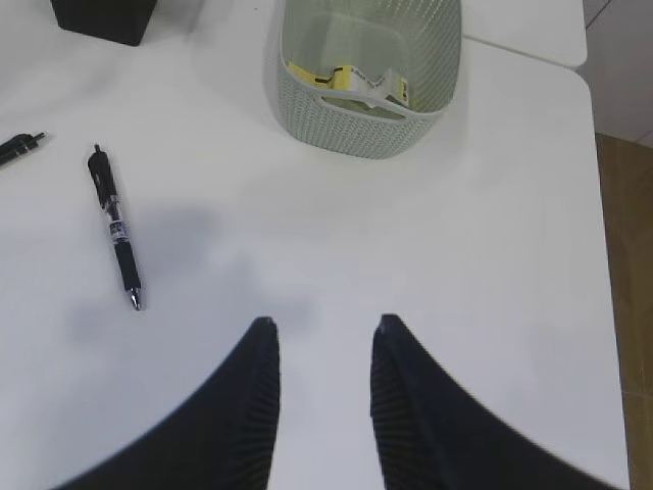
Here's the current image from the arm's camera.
Along the camera's viewing axis, the spot at pixel (18, 196) is 39cm out.
The distance separating the spot at pixel (18, 196) and the basket at (368, 123) is roughly 28cm.
Between the basket at (368, 123) and the spot at pixel (637, 147), the one that comes first in depth is the basket at (368, 123).
The spot at pixel (200, 164) is farther from the camera than the spot at pixel (173, 443) by 37cm.
The distance separating the spot at pixel (427, 346) and the spot at pixel (200, 164) is roughly 25cm.
Of the two, the spot at pixel (44, 360) and the spot at pixel (245, 443), the one nearest the camera is the spot at pixel (245, 443).
In camera coordinates, the spot at pixel (427, 346) has a depth of 41cm.
